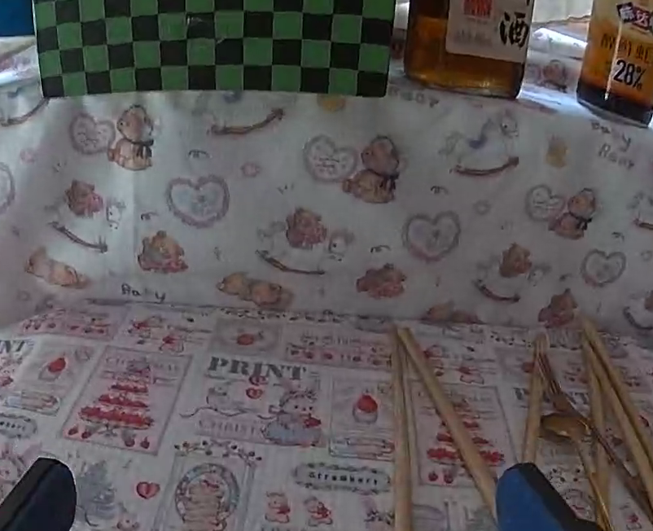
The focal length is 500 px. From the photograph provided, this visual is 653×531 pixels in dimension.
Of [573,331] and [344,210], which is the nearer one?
[344,210]

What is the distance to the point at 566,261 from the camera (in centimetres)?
30.4

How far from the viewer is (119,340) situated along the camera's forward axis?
28.0 centimetres

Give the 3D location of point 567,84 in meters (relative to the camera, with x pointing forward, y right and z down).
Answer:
(0.344, 0.191, -0.146)

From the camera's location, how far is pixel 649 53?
26.0 cm

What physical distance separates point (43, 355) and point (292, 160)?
0.184 metres

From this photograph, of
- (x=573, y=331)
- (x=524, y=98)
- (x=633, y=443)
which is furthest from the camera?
(x=573, y=331)

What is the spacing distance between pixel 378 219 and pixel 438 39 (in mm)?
107

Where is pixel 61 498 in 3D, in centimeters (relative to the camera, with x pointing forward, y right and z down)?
(8.6, -5.6, 4.8)

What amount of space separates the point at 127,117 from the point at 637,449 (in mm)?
335

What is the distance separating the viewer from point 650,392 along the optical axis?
27.8 centimetres

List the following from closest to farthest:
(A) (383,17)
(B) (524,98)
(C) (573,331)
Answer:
(A) (383,17)
(B) (524,98)
(C) (573,331)

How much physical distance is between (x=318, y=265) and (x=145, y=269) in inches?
4.16

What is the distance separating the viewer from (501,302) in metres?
0.317

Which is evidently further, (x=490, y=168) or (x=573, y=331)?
(x=573, y=331)

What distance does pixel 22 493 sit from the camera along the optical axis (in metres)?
0.076

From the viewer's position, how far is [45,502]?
0.080 meters

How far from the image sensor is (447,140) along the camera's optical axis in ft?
0.858

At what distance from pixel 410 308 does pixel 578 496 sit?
6.10 inches

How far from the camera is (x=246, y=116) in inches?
9.86

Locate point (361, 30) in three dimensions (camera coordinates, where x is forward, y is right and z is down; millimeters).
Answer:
(211, 18, -108)

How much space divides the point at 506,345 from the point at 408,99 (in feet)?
0.544
